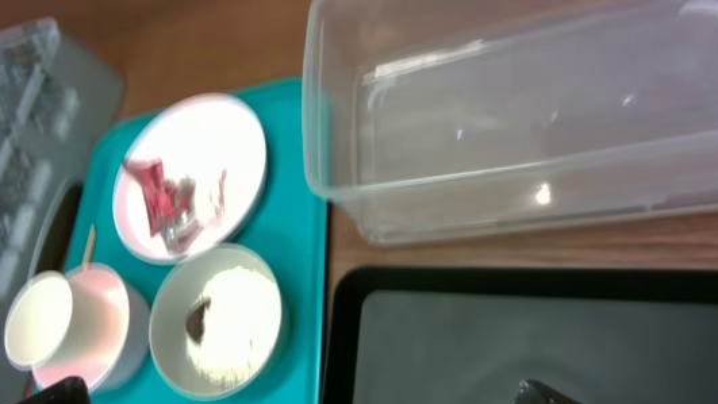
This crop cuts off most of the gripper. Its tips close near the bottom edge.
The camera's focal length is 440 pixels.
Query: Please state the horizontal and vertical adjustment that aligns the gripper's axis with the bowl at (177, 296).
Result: 10.7 cm left; 13.0 cm down
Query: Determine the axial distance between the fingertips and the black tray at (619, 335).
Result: roughly 15.5 cm
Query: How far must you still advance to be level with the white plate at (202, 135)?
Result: roughly 41.0 cm
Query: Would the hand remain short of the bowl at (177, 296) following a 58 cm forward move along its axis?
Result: no
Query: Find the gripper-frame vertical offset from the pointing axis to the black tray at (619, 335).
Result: 9.7 cm down
